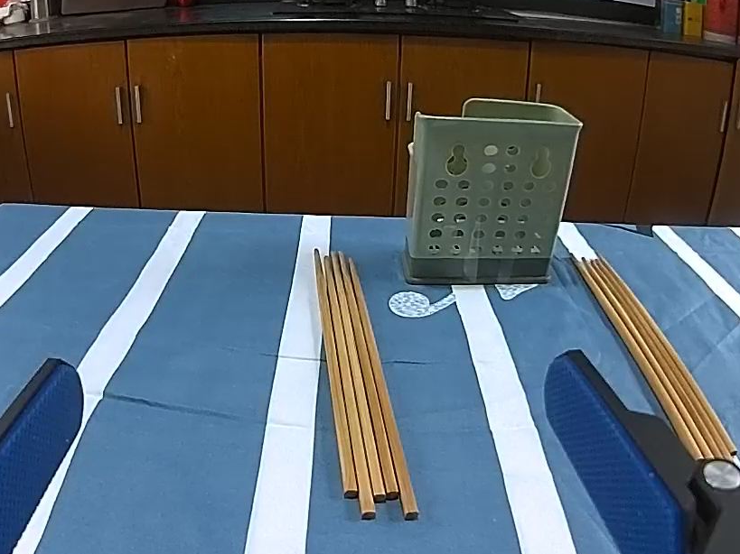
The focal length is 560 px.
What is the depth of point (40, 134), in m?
1.55
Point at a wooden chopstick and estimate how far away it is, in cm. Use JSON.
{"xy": [328, 337], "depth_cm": 38.0}
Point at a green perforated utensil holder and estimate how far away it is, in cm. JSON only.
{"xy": [489, 179], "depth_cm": 41.7}
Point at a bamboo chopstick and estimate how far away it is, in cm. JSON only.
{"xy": [369, 362], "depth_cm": 35.5}
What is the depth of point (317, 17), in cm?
146.9
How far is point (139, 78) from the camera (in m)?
1.50
